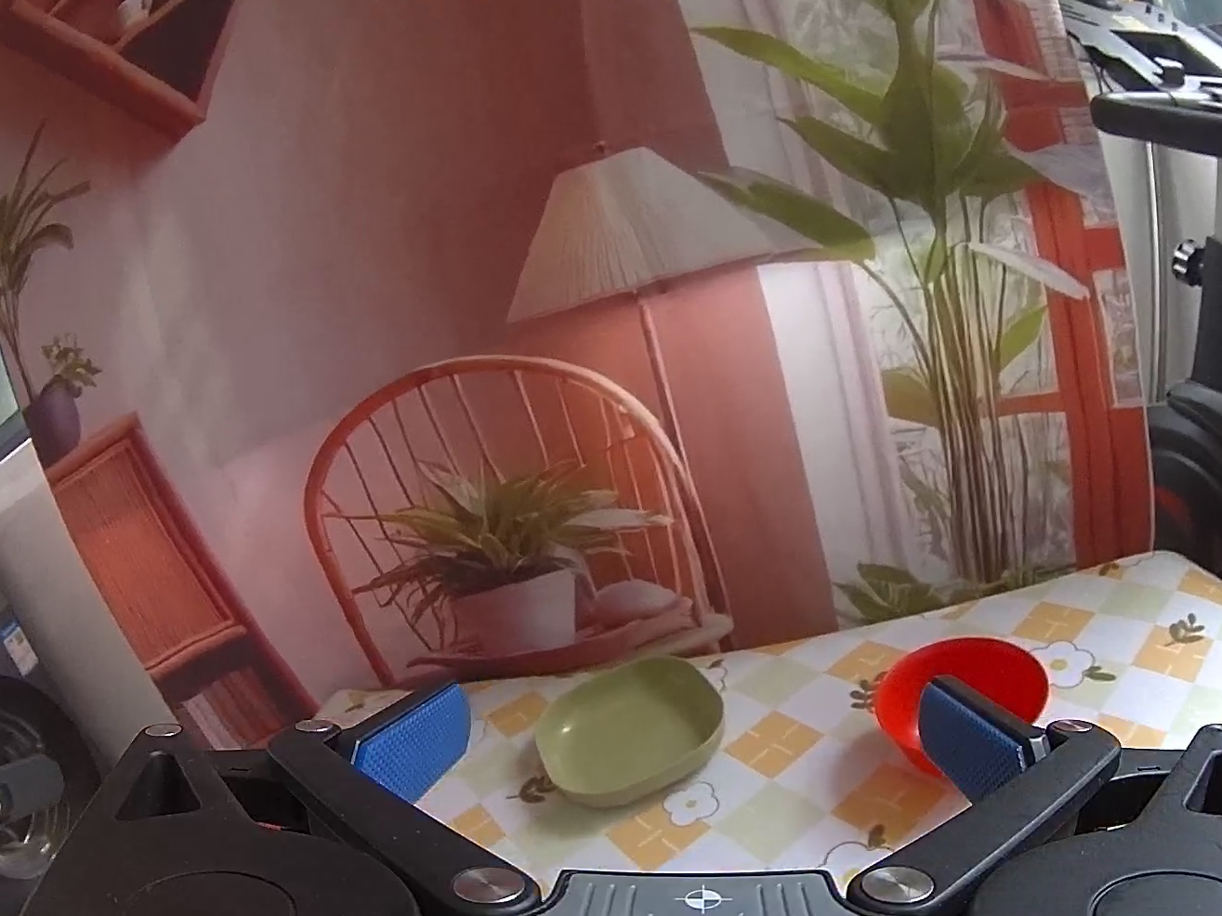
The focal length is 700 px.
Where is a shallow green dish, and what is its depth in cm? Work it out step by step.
Pixel: (632, 730)
Endpoints: (544, 772), (716, 690)
Size in pixels = sqrt((716 - 544)^2 + (772 - 690)^2) = 191 px
Physical size ≈ 15.1 cm
Distance from the camera = focal length * physical size / size in pixels = 700 * 15.1 / 191 = 55.3 cm
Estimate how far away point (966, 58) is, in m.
0.514
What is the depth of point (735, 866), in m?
0.408
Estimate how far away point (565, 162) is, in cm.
53.4
